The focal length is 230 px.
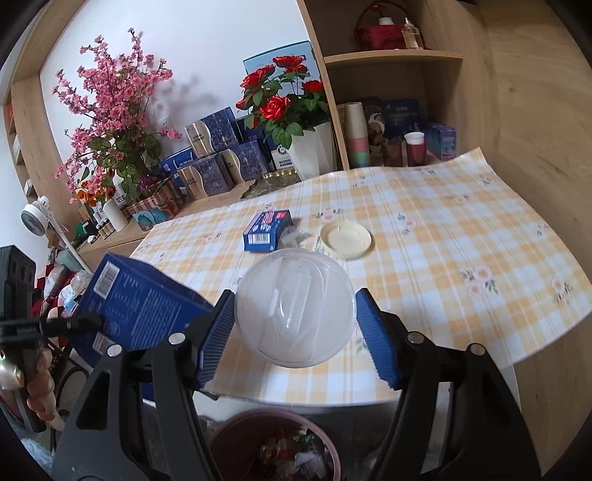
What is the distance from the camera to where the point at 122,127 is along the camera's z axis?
728 millimetres

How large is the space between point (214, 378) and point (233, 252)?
0.942 ft

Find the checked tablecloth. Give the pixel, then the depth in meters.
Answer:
[444,237], 0.353 meters

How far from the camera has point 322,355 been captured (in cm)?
10.5

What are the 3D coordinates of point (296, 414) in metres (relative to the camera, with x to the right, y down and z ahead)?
(0.000, 0.319, 0.319)

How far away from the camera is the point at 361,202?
517mm

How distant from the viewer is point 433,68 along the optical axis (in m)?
0.53

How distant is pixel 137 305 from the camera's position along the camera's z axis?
184 mm

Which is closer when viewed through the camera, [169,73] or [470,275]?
[470,275]

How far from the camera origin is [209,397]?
0.67 meters

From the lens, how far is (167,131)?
87.7cm

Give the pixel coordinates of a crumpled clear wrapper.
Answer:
(292,237)

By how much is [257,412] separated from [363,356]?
26.0cm

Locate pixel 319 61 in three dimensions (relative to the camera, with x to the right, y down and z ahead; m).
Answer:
(0.058, -0.445, 0.451)

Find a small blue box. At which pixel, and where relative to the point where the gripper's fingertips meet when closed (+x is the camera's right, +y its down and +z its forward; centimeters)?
(266, 229), offset (-6.0, -5.1, 32.3)

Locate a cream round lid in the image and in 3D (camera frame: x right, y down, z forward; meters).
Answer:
(346, 239), at (0.093, 0.004, 0.415)

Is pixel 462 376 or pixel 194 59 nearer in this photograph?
pixel 462 376

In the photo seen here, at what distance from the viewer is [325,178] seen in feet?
2.18

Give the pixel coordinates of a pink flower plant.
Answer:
[111,122]

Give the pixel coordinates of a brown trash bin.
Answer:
(237, 437)

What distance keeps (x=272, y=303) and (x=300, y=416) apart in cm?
34.4

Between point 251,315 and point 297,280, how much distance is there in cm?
3.2

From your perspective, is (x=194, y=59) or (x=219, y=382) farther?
(x=194, y=59)
